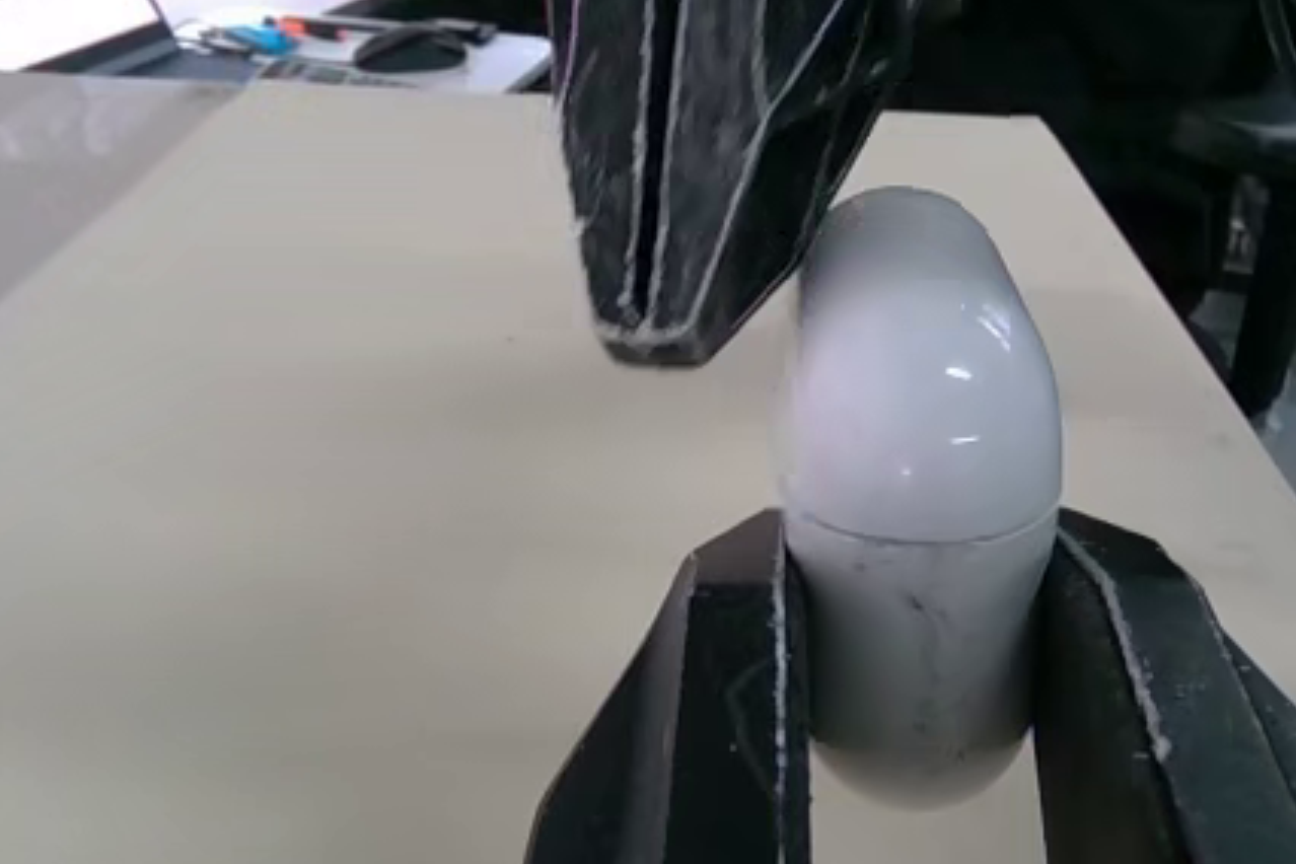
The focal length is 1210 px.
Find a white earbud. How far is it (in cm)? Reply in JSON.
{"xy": [920, 400], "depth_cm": 7.6}
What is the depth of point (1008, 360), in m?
0.080
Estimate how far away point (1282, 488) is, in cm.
33.0
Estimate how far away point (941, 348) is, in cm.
7.8
